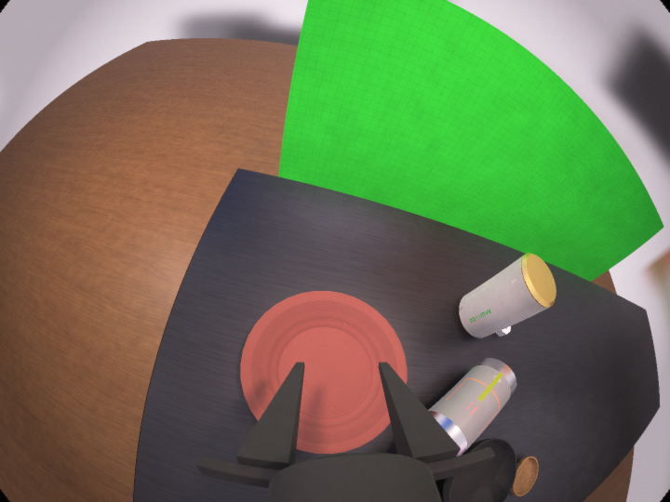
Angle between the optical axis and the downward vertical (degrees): 34
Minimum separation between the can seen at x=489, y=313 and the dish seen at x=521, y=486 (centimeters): 20.3
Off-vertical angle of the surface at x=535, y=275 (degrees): 90
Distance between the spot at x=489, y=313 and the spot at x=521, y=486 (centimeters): 28.6
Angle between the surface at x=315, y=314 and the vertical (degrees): 67
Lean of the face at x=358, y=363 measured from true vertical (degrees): 90
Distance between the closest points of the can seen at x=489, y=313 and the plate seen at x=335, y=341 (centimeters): 10.5
